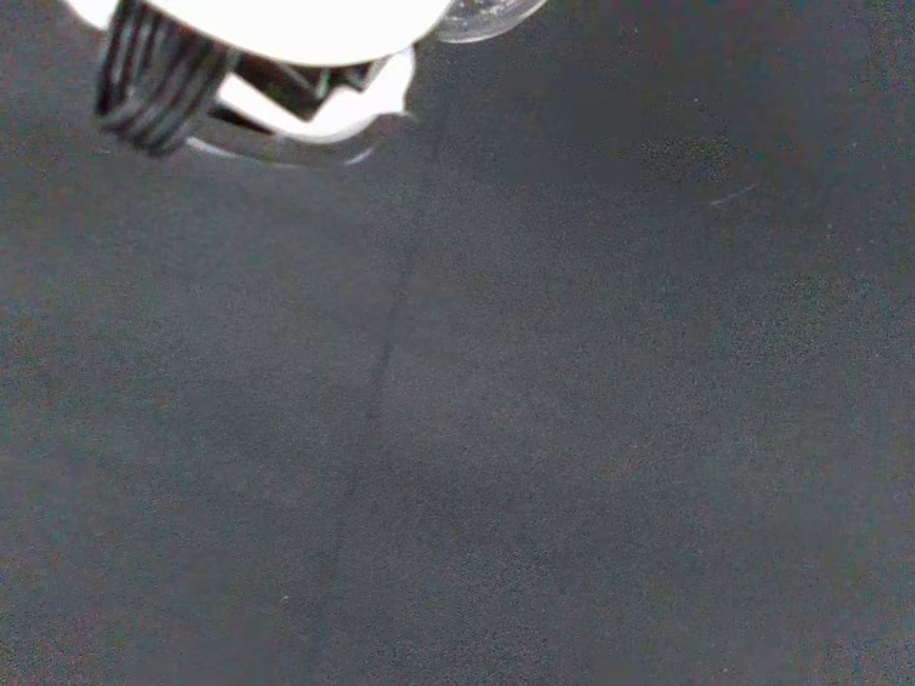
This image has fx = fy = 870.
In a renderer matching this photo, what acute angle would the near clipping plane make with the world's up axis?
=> Approx. 59°.
